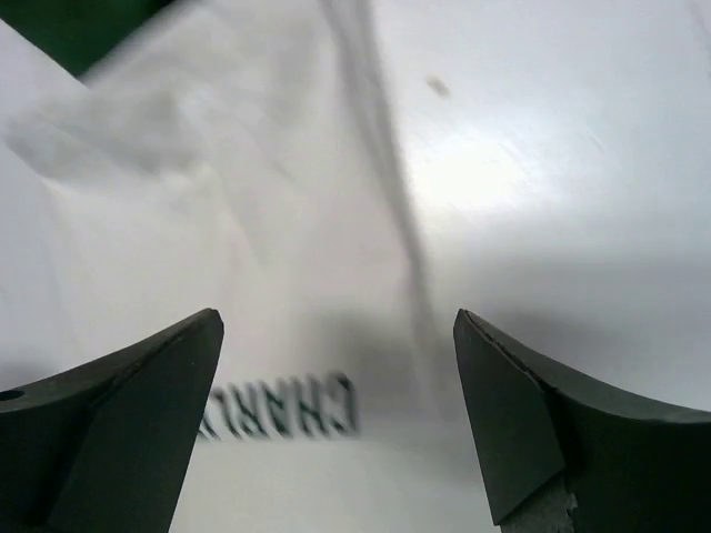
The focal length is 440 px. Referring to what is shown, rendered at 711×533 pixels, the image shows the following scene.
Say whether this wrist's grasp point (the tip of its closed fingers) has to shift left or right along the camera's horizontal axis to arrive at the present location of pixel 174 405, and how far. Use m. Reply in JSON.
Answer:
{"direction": "left", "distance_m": 0.041}

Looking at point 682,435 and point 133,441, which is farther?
point 133,441

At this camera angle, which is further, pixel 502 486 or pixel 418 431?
pixel 418 431

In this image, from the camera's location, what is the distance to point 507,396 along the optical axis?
0.10 meters

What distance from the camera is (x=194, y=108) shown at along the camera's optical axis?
0.26 m

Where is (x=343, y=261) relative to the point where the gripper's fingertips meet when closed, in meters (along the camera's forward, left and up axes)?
(0.083, 0.000, 0.023)

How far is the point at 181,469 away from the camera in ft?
0.39

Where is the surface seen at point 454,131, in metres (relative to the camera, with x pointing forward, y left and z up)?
(0.208, -0.047, 0.068)

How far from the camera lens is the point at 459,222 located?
0.21 m

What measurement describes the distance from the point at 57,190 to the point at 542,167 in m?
0.31

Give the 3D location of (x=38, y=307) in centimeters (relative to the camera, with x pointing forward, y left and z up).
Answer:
(31.5, 23.2, -2.5)

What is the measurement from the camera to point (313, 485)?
25.1cm

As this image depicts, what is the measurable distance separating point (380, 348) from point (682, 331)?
0.446 ft

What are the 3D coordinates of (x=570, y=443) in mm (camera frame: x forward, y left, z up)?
(72, -36, -28)

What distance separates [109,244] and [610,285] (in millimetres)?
293

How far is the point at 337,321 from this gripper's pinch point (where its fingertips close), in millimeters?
88

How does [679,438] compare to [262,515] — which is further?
[262,515]

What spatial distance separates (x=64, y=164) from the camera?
0.29 metres

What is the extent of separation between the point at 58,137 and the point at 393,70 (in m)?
0.23

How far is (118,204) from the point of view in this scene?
0.28 metres

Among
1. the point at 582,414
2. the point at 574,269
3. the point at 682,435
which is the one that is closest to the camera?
the point at 682,435

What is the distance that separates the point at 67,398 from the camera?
73 millimetres

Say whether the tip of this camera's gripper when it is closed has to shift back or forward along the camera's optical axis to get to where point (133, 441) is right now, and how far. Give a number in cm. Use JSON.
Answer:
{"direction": "back", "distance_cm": 5.7}

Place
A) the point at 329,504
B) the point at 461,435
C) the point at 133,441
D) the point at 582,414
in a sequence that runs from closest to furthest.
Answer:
the point at 582,414
the point at 133,441
the point at 461,435
the point at 329,504

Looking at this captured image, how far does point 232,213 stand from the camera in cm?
25.2

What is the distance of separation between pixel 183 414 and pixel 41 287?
265 mm
